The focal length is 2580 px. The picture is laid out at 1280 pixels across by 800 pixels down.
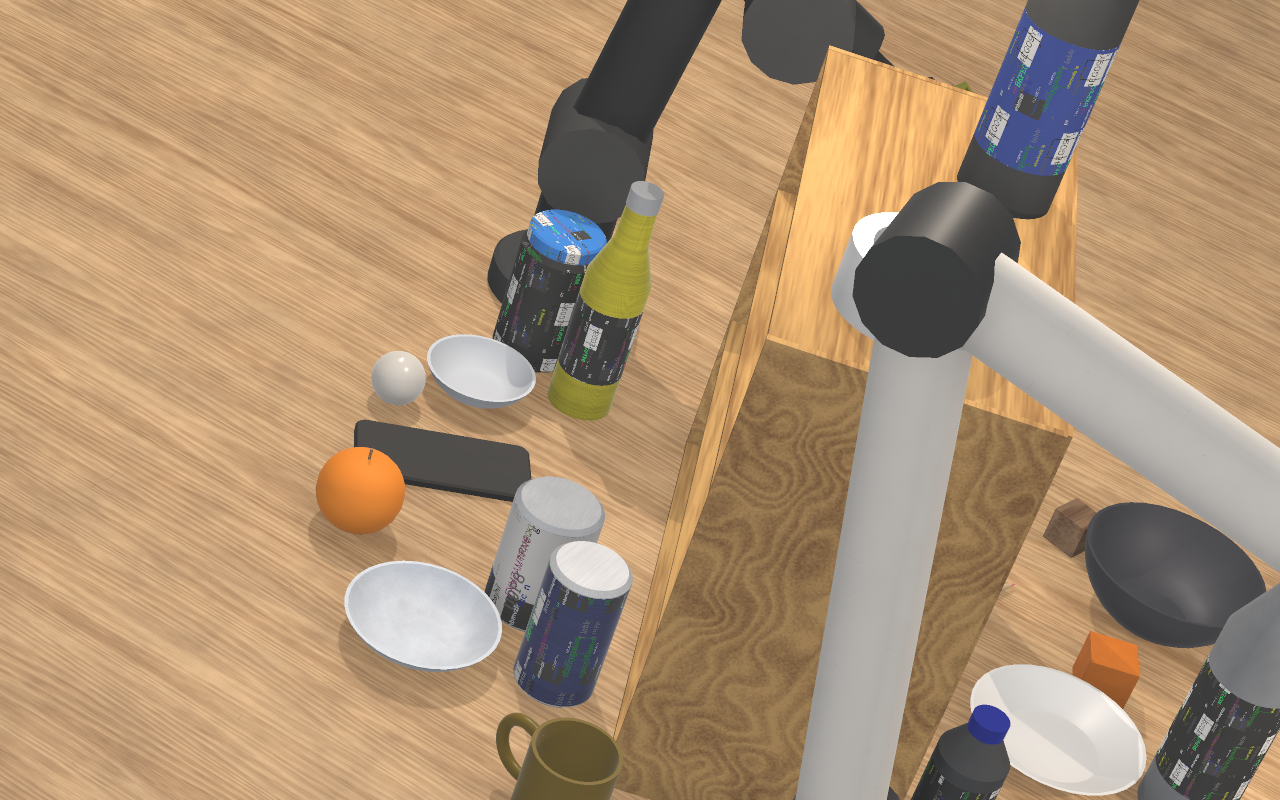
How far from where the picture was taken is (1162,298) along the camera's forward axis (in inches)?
112.04

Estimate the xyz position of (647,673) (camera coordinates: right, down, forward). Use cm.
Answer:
(0.6, 20.1, 190.1)

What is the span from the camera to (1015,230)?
58.70 inches

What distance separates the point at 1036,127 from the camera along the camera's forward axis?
193.0cm

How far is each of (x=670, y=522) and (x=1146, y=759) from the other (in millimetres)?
452

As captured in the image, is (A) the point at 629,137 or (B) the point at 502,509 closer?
(B) the point at 502,509

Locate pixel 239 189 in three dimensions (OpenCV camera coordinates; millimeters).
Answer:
(-388, -204, 2500)

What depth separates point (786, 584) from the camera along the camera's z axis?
6.032 ft

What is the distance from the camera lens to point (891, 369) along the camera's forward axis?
1487 millimetres

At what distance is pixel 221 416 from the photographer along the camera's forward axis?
220.2 cm

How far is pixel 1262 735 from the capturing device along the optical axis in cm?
204.2

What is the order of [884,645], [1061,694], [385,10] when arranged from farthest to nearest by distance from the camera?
[385,10] → [1061,694] → [884,645]

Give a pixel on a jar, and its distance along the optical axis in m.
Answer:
(546, 285), 2.328 m

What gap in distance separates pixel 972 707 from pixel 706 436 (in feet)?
1.028

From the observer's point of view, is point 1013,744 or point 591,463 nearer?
point 1013,744

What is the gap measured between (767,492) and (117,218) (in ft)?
2.837

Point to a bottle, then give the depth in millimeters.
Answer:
[607, 312], 2281 millimeters

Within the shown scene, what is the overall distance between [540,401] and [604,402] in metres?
0.059

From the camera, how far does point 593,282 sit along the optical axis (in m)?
2.276
